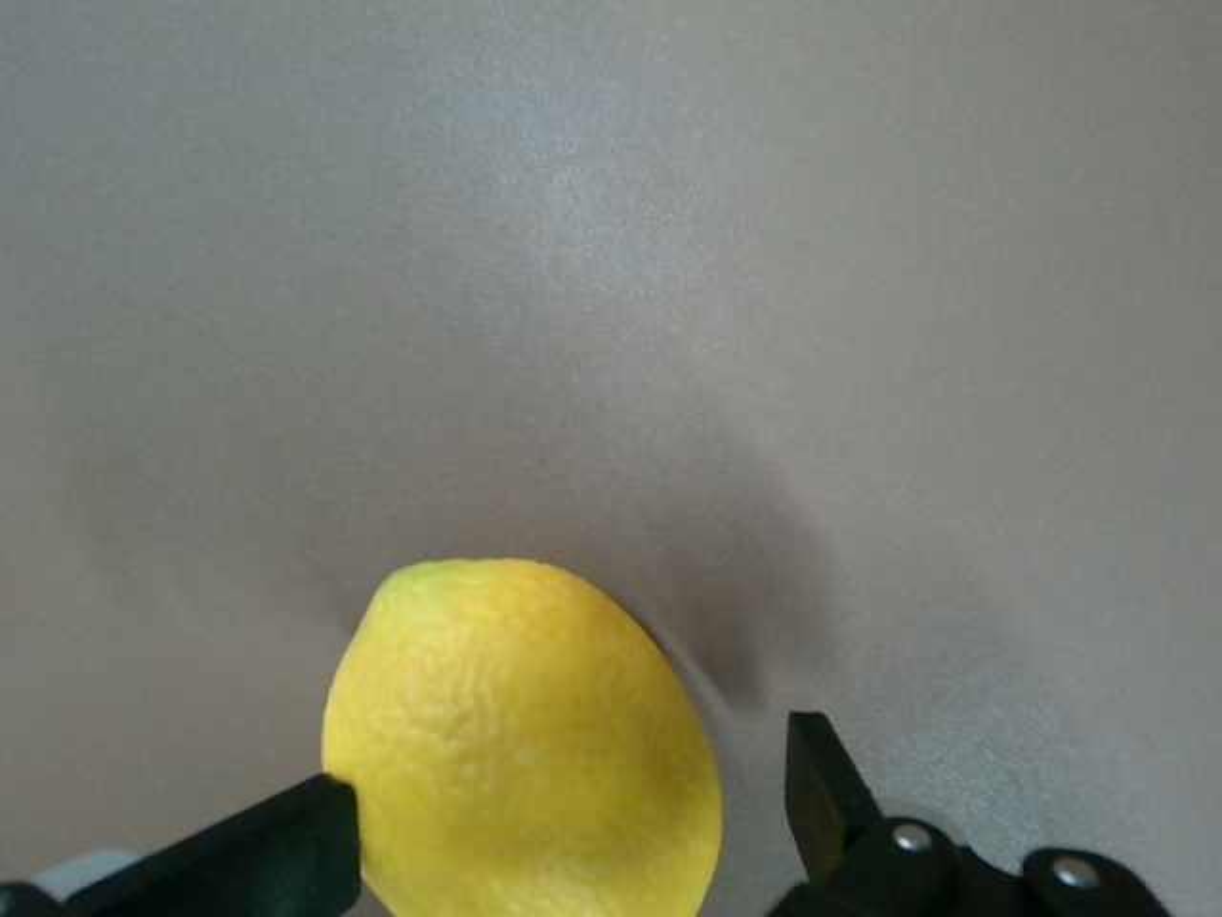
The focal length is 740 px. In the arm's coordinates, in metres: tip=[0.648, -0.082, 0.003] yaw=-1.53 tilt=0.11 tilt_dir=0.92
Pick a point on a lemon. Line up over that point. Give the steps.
Lemon: pixel (526, 736)
Where the gripper would land: (570, 746)
Offset right in the picture ≈ -0.001 m
Offset up in the picture ≈ 0.017 m
Picture right, in the arm's axes = (cos(yaw), sin(yaw)) = (cos(-1.53), sin(-1.53)) = (0.041, -0.999)
Picture up, in the arm's axes = (-sin(yaw), cos(yaw)) = (0.999, 0.041)
Move = offset right × picture right + offset up × picture up = -0.001 × (0.041, -0.999) + 0.017 × (0.999, 0.041) = (0.017, 0.002) m
Target = tip + move = (0.648, -0.082) + (0.017, 0.002) = (0.665, -0.080) m
Distance to move = √(0.017² + 0.002²) = 0.017 m
Lined up already (within 0.02 m)? 0.017 < 0.02, so yes
